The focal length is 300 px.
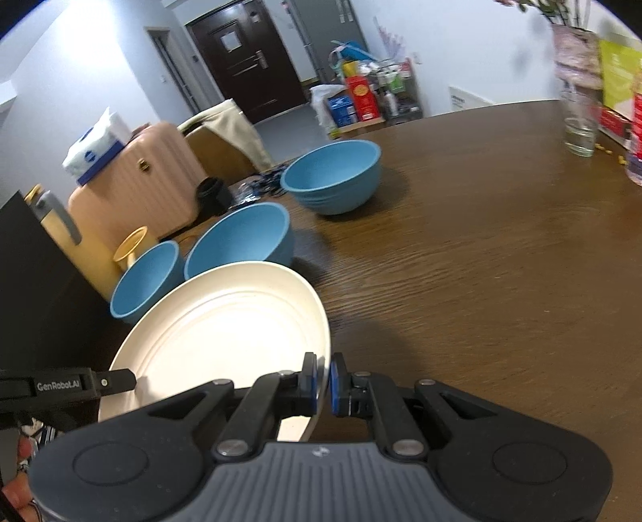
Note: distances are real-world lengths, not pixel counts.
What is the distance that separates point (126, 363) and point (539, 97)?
1.130 m

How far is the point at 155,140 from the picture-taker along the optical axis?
44.7 cm

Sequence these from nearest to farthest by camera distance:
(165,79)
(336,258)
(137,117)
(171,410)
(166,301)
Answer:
(171,410), (166,301), (336,258), (137,117), (165,79)

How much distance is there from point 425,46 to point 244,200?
1.475 metres

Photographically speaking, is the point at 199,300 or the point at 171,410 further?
the point at 199,300

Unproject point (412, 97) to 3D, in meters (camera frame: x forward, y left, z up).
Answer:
(1.707, -0.616, 1.324)

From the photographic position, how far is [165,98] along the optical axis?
84.35 inches

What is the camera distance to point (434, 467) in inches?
1.85

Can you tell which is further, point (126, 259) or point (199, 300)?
point (126, 259)

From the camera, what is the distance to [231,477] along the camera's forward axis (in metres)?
0.044

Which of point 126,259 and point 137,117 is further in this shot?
point 137,117

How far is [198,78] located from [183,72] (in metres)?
0.333

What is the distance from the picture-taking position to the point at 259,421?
6.3cm

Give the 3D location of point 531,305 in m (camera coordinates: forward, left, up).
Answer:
(0.232, -0.197, -0.017)

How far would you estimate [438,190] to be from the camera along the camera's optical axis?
1.272ft

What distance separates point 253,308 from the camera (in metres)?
0.201

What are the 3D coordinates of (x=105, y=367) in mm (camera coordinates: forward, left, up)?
(395, 370, -135)

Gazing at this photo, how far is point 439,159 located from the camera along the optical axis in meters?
0.442

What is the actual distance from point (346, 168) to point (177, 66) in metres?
3.835

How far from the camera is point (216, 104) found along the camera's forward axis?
3503 millimetres

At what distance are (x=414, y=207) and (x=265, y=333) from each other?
0.286m

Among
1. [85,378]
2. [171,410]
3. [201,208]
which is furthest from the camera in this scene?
[201,208]

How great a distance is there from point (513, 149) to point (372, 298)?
38.6 cm
